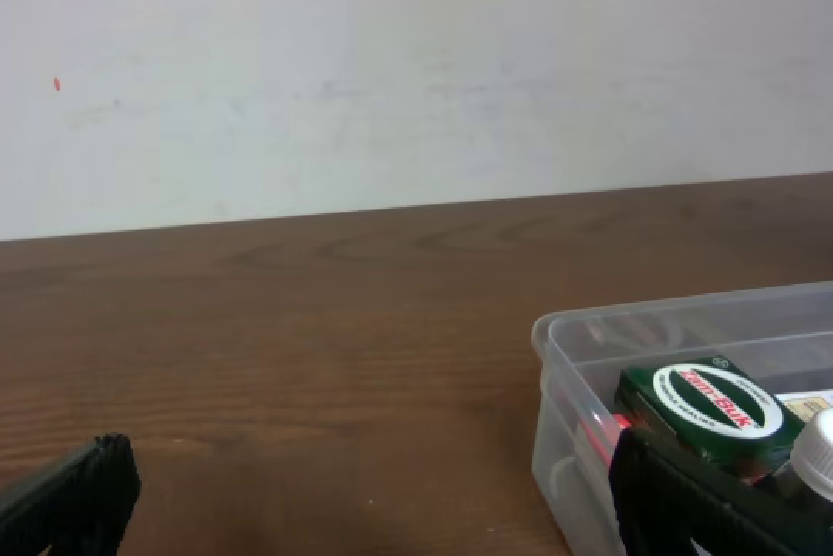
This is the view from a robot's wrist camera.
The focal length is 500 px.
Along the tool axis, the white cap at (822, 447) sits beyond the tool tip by 5.1 cm.
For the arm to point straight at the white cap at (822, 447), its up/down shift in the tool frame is 4.9 cm down.
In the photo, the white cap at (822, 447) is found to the right of the gripper.
